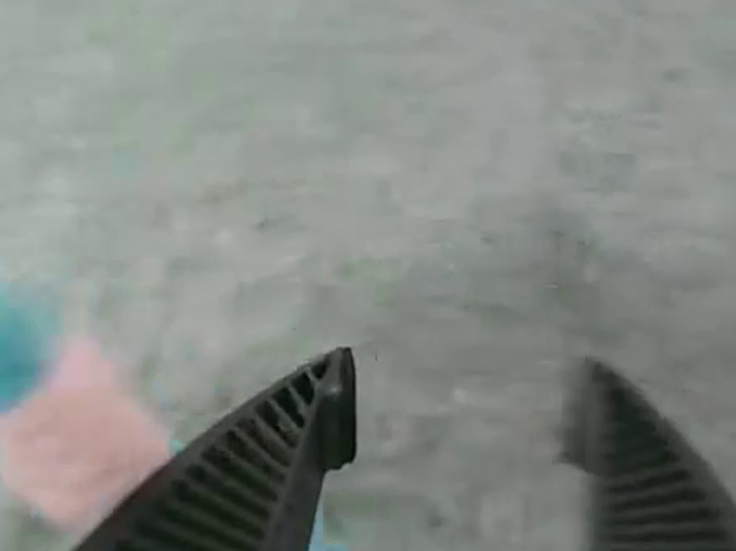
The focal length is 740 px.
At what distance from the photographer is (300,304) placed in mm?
323

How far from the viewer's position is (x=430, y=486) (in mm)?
277

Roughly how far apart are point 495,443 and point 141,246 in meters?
0.185

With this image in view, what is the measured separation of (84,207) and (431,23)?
0.652ft

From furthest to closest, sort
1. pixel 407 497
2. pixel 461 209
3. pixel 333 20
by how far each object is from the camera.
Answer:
pixel 333 20 > pixel 461 209 > pixel 407 497

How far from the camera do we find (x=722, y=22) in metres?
0.356

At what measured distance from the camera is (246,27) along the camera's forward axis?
1.338ft

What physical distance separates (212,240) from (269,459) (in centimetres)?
25.1

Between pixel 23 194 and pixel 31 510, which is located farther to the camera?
pixel 23 194

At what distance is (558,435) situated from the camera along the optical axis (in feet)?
0.910

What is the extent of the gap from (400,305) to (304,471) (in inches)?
8.10

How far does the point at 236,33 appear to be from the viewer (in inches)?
16.00

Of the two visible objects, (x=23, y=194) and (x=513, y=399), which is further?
(x=23, y=194)

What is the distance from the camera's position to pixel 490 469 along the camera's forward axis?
0.276m

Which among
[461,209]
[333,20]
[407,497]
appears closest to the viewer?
[407,497]

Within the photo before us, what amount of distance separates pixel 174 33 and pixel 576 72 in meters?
0.219

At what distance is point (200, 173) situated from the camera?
0.366 metres

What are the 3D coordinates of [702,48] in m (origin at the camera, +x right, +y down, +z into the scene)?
(0.164, -0.111, 0.351)

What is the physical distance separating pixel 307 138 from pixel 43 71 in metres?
0.161

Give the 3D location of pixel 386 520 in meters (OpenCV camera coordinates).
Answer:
(0.007, 0.090, 0.274)

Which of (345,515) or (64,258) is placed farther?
(64,258)

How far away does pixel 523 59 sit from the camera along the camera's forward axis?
1.202 ft

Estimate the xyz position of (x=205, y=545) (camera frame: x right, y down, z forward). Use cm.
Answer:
(-1.9, 3.2, 9.0)
